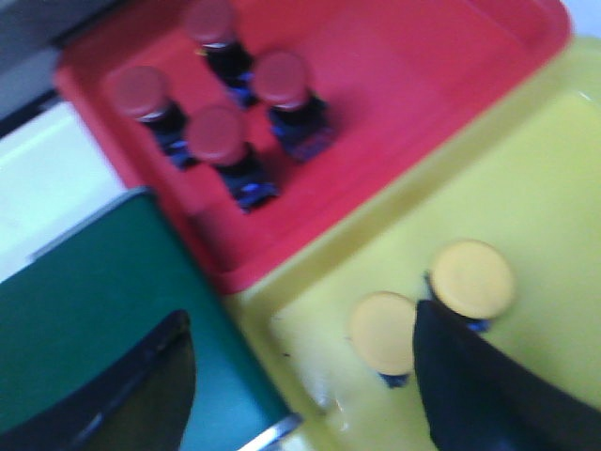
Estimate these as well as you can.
In a right-to-left scan of the image, is the yellow tray @ [514, 183] met before or after the midpoint?
a) after
b) before
b
If the arm must grab whichever item is horizontally nearer the left edge of the image, which does it take, the yellow button @ [382, 318] or the red button @ [216, 131]?
a) the red button
b) the yellow button
a
